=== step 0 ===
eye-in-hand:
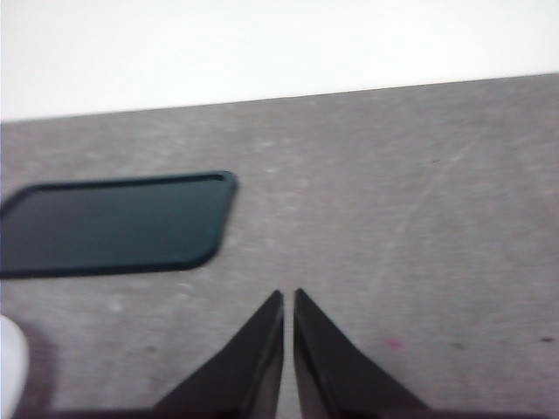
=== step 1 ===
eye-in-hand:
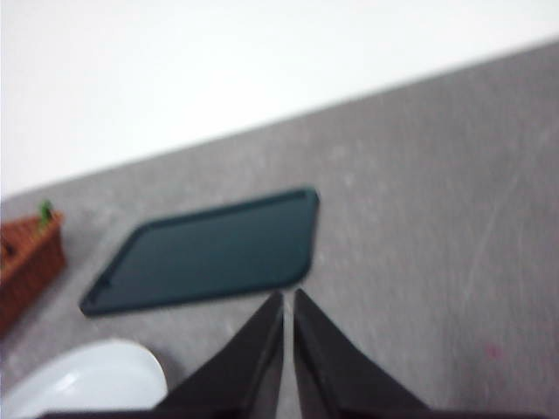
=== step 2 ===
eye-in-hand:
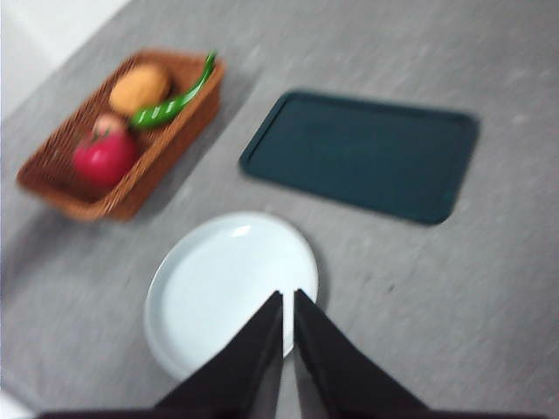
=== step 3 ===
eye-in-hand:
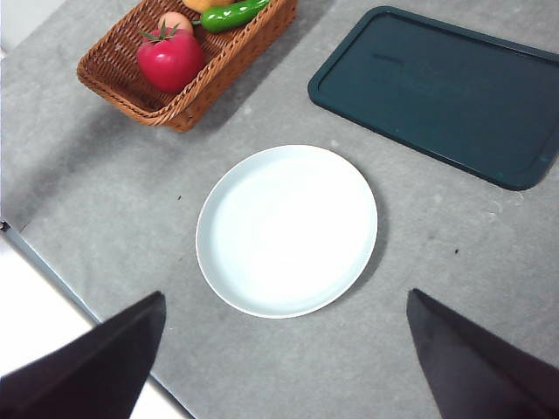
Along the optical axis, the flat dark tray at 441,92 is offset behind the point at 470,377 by 0.34 m.
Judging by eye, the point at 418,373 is 0.32 m from the camera.
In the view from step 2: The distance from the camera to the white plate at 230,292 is 0.42 m.
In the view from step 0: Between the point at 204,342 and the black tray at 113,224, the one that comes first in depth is the point at 204,342.
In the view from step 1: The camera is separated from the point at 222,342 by 0.34 m.
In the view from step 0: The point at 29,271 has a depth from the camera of 0.34 m.
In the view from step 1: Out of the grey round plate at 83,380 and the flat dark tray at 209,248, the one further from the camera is the flat dark tray.
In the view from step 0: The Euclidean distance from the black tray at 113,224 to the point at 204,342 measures 0.19 m.
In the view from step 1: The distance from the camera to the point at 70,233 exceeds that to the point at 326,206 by 0.18 m.
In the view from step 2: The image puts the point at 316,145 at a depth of 0.51 m.
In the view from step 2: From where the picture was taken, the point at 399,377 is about 0.34 m away.
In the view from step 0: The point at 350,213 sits 0.38 m from the camera.
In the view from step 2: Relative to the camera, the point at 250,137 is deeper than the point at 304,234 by 0.11 m.
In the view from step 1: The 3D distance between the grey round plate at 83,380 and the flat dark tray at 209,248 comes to 0.17 m.
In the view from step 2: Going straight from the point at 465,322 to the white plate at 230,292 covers 0.23 m.
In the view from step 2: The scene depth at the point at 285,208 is 0.47 m.
